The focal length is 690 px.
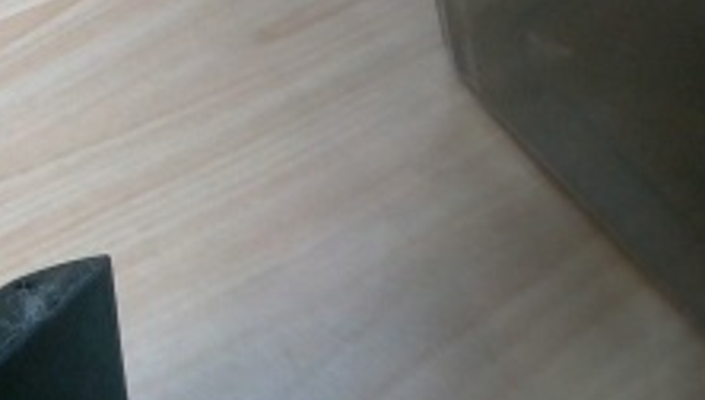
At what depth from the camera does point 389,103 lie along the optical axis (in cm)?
17.8

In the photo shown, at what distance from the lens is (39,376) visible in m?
0.072

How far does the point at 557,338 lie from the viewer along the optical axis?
139 millimetres

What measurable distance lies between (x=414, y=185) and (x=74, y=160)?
3.58 inches

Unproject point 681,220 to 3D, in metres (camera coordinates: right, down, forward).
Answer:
(0.064, 0.004, 0.132)

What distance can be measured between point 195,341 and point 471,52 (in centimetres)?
9.5

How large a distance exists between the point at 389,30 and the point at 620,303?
97mm

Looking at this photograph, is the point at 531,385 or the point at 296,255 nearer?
the point at 531,385

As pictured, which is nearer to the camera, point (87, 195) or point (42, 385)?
point (42, 385)

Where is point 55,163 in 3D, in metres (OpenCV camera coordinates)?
(-0.079, -0.009, 0.186)

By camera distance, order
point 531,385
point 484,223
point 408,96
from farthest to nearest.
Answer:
point 408,96
point 484,223
point 531,385

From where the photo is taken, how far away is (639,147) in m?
0.141

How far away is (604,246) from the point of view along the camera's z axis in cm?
14.7

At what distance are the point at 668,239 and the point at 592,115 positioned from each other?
3.3cm

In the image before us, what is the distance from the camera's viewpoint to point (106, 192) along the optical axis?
0.178 metres

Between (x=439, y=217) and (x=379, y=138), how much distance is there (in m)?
0.028

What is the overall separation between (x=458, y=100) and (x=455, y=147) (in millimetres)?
15

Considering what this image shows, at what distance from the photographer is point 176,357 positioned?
150mm

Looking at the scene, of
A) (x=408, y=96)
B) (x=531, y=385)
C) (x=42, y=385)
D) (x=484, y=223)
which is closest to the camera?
(x=42, y=385)

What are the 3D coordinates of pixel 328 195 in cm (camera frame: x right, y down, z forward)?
(-0.6, -0.1, 16.6)

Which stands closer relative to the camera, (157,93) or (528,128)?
(528,128)

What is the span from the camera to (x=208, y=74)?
0.194m

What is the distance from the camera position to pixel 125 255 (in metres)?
0.167
